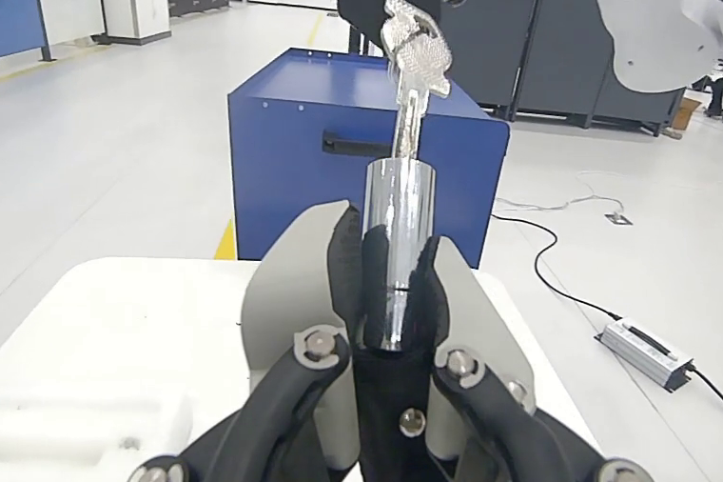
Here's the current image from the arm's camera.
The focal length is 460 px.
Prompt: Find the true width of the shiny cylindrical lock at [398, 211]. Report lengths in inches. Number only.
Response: 0.6

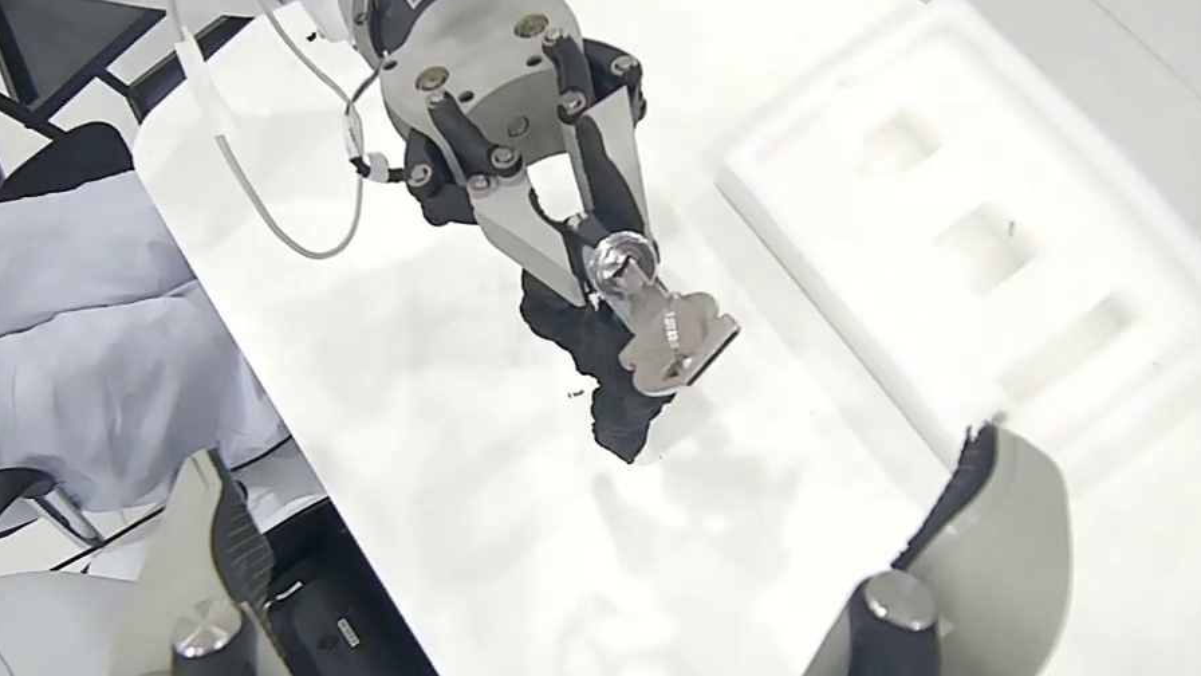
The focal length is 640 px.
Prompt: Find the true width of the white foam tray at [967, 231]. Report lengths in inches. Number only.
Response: 8.7

